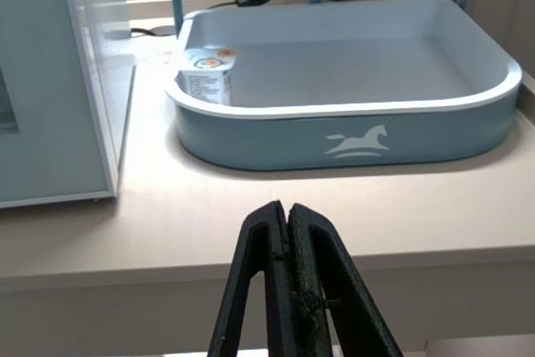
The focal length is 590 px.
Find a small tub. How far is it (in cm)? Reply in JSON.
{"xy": [374, 82], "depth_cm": 69.3}
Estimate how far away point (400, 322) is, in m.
0.477
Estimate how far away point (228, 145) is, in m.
0.533
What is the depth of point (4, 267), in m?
0.446
